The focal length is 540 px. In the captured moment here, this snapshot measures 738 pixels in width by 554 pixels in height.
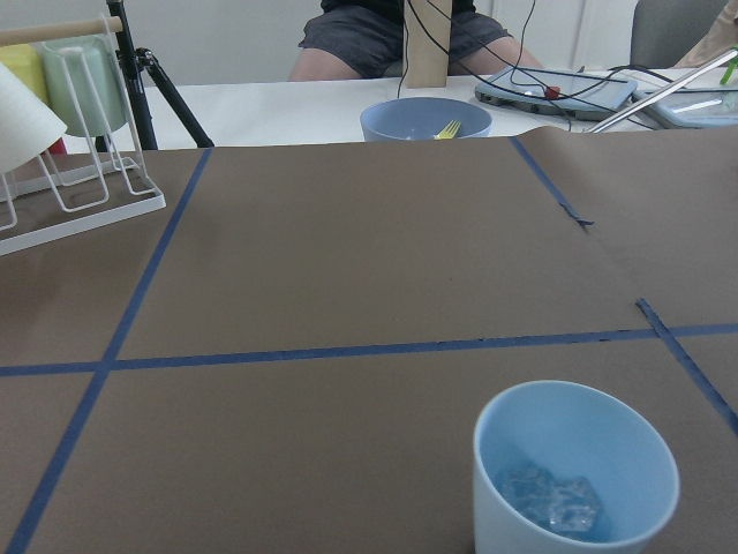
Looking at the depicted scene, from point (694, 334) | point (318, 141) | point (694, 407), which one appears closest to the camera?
point (694, 407)

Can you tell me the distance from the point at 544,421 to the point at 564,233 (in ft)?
0.996

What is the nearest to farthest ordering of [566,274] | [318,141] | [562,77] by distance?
[566,274]
[318,141]
[562,77]

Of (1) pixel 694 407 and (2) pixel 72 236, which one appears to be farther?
(2) pixel 72 236

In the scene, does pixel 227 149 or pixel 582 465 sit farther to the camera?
pixel 227 149

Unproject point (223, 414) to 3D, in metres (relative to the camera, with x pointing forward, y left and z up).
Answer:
(0.338, 0.092, -0.085)

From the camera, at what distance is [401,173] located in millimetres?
626

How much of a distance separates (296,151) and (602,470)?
0.539m

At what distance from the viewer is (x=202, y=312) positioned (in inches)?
16.58

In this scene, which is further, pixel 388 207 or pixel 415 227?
pixel 388 207

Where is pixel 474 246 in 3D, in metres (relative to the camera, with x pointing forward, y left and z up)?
(0.495, -0.097, 0.031)

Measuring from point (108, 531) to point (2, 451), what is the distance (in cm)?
9.7

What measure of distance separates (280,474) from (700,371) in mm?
285

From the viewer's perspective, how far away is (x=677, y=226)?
519 millimetres

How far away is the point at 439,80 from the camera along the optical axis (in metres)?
1.233

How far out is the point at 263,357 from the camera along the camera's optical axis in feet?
1.244

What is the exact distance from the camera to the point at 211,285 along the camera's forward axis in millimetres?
450

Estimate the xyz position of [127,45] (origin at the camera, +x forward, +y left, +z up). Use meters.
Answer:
(0.768, 0.348, 0.337)

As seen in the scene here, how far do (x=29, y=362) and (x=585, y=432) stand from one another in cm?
36.4

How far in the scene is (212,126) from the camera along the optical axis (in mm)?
1062

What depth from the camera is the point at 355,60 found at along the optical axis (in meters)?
1.391

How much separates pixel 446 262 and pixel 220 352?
20.8 centimetres

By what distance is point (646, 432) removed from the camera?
8.76 inches
